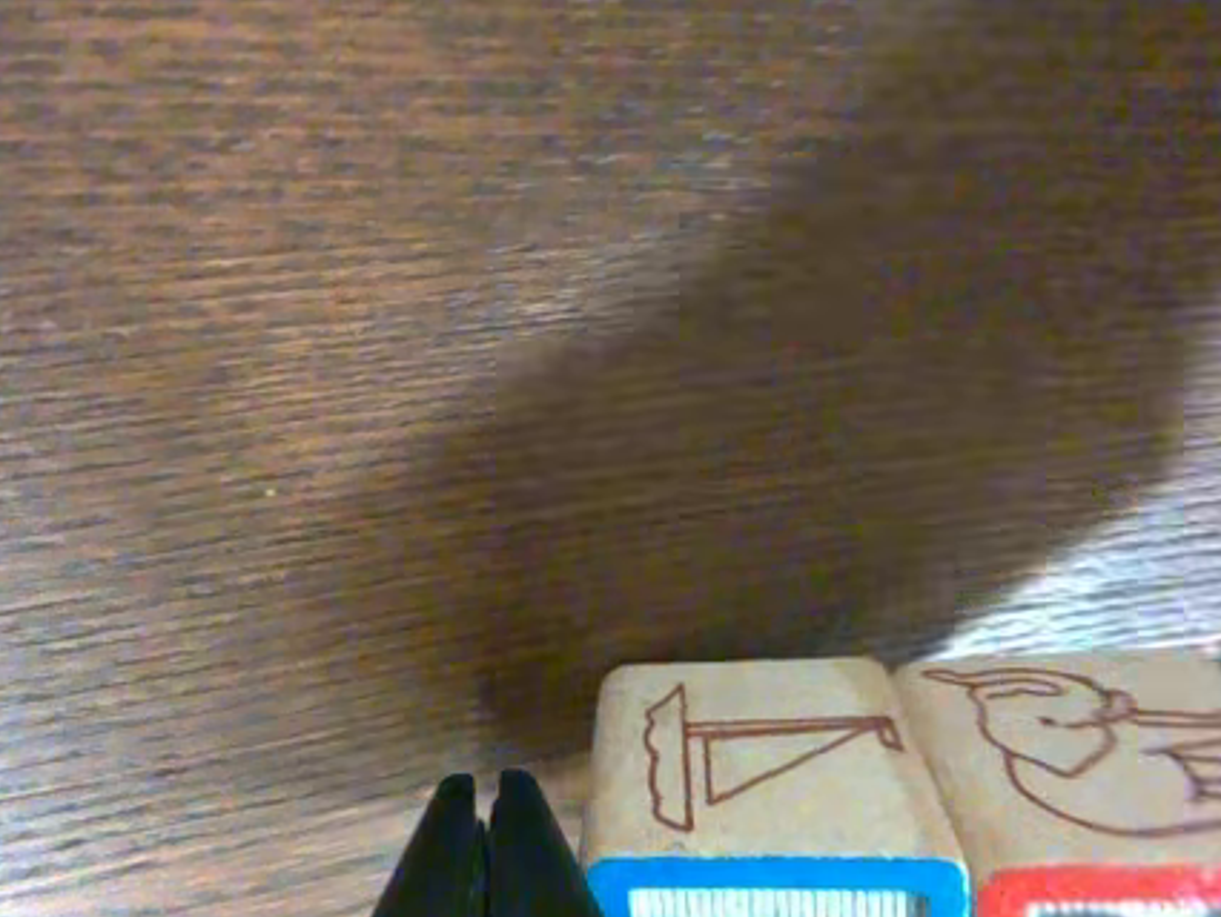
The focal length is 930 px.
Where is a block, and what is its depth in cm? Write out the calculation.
Location: (769, 792)
Edges: (586, 831), (953, 831)
Span in pixels = 953 - 586 = 367 px
Physical span ≈ 3.0 cm
Depth = focal length * physical span / span in pixels = 930 * 3.0 / 367 = 7.6 cm
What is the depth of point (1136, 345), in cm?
10.7
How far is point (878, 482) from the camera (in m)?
0.105
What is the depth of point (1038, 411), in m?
0.107
